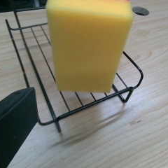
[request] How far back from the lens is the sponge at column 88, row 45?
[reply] 137 mm
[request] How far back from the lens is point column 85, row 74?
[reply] 168 mm
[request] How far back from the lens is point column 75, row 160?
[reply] 182 mm
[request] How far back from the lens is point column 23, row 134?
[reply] 77 mm
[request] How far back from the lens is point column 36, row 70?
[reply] 259 mm
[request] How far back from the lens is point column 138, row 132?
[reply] 207 mm
